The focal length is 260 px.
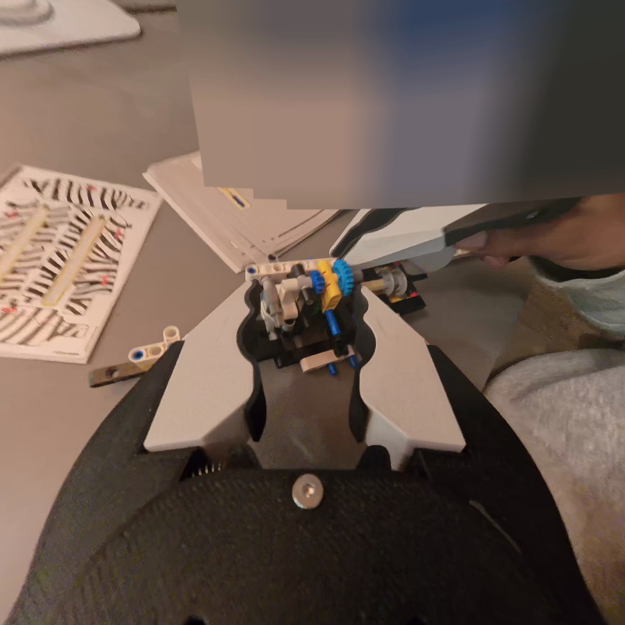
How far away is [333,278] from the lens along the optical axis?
0.485 ft

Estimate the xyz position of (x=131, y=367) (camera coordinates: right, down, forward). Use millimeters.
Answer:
(-100, 30, 145)

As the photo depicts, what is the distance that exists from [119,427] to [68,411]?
11.4 cm

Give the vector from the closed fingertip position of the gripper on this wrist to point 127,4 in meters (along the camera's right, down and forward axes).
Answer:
(-0.244, -0.391, 0.193)

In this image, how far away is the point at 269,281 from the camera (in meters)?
0.145

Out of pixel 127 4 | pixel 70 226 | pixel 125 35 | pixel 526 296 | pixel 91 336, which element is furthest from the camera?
pixel 127 4

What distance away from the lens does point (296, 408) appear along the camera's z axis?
0.542 ft

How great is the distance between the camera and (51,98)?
0.240 metres

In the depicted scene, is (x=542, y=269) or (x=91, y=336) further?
(x=542, y=269)

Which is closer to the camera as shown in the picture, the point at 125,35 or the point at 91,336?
the point at 91,336

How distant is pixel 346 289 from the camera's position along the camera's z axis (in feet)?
0.483

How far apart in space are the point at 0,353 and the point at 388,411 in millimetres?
206

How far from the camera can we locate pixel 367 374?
8.0 centimetres

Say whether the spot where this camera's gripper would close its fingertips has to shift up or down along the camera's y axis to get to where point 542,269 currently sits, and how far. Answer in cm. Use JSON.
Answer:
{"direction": "up", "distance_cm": 2.0}

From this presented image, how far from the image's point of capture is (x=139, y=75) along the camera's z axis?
28.4 centimetres

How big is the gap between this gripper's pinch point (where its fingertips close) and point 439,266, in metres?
0.092

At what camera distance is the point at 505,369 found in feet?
0.741

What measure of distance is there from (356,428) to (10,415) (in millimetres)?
185

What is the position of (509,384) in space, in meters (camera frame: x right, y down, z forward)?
(0.159, 0.059, 0.212)

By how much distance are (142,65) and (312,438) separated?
1.381ft

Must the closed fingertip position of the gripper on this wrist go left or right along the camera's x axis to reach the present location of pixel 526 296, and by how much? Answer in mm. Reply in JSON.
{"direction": "right", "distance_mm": 211}

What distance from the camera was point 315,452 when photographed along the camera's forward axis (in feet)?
0.513

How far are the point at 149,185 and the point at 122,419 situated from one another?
0.728ft

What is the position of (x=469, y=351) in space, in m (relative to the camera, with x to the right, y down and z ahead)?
(0.129, 0.032, 0.215)

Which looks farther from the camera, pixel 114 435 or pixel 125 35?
pixel 125 35

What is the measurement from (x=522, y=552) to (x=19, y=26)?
0.528m

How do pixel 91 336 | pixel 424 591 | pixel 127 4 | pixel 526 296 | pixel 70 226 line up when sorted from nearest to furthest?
pixel 424 591
pixel 91 336
pixel 70 226
pixel 526 296
pixel 127 4
